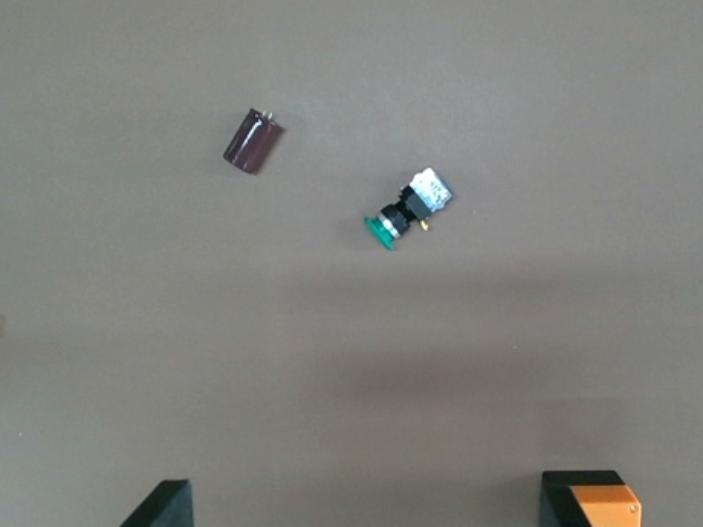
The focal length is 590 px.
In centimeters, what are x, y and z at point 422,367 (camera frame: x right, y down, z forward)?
(7.0, 10.1, 56.8)

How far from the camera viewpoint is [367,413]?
0.579 m

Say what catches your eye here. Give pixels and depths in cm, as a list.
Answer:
- dark cylinder [252, 141]: 53.8 cm
- green-capped button [407, 211]: 53.0 cm

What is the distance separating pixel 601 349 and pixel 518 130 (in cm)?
22.2

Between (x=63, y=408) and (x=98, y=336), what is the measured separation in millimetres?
85

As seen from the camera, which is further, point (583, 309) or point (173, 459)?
point (173, 459)

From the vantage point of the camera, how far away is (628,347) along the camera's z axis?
544 mm

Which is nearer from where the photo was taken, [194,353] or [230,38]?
[230,38]

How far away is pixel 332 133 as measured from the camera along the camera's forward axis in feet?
1.797

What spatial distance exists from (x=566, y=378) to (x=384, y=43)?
0.356 m

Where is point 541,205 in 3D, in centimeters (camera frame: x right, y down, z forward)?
(17.7, -5.4, 53.5)

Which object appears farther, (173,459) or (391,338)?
(173,459)

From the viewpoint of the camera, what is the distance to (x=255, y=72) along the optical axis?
0.548 meters

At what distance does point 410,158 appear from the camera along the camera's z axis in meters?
0.543

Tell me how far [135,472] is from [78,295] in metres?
0.187

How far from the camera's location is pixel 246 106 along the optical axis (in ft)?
1.814

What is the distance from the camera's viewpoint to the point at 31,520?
0.631m

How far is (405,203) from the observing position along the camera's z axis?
528 millimetres
